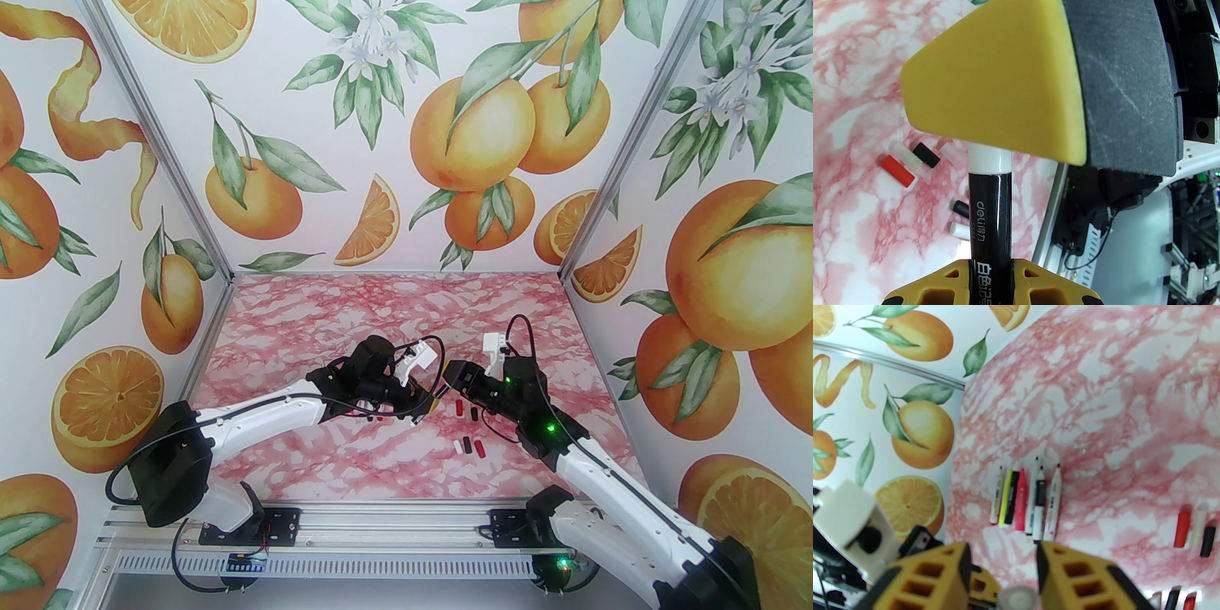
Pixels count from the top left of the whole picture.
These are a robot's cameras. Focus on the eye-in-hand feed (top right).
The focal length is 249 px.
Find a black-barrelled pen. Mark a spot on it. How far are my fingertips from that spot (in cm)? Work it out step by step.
Where the fingertips would meet: at (977, 261), depth ≈ 9.2 cm
Black-barrelled pen: at (990, 212), depth ≈ 7.9 cm
Ahead = object depth - fingertip depth = 7.9 - 9.2 = -1.3 cm
Right of the fingertips ≈ 0.5 cm
Down from the fingertips ≈ -2.5 cm
Total distance = sqrt(ahead^2 + right^2 + down^2) = sqrt((-1.3)^2 + 0.5^2 + (-2.5)^2) = 2.9 cm
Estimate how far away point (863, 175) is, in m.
0.232
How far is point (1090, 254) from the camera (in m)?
0.363
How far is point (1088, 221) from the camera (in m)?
0.379
